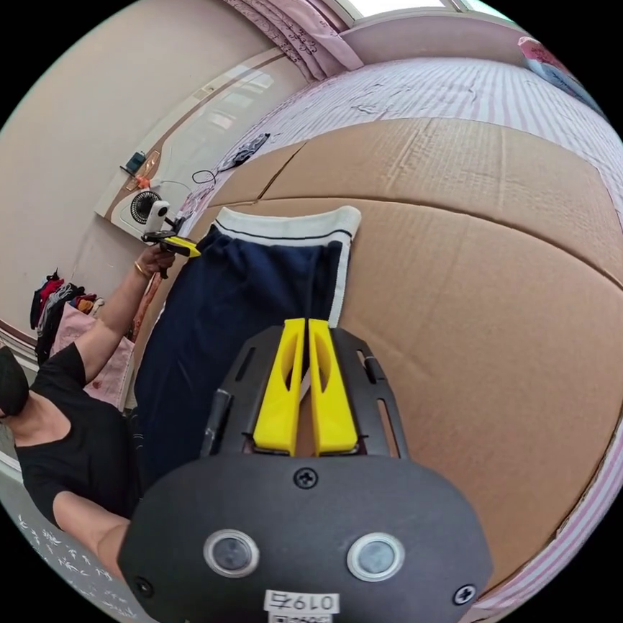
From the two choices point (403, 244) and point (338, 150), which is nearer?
point (403, 244)

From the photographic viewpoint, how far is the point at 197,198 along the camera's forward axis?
1191mm

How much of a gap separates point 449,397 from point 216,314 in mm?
401

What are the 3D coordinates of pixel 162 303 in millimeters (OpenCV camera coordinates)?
(-631, -43, 721)

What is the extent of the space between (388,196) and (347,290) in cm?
16.1

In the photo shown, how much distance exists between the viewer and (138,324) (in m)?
1.129

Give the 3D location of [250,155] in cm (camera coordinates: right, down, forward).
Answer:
(-34.9, -92.0, 95.7)

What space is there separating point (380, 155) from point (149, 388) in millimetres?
895

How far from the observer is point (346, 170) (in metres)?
0.340

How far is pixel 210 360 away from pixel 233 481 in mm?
349

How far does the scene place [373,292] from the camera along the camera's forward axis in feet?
0.722

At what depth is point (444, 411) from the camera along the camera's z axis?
0.137 m

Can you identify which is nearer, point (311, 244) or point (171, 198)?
point (311, 244)

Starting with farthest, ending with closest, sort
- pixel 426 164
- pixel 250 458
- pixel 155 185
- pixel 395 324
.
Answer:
pixel 155 185 > pixel 426 164 > pixel 395 324 > pixel 250 458

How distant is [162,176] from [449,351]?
1.960 meters

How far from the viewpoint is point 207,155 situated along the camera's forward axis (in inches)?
49.96

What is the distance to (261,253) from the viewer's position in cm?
34.4

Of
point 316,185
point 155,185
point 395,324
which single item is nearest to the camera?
point 395,324

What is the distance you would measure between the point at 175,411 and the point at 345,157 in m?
0.681

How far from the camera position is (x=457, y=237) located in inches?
7.20

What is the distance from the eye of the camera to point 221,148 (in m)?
1.321

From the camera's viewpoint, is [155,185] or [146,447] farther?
[155,185]

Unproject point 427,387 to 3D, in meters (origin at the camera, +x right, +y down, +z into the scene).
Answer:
(0.103, 0.066, 0.154)
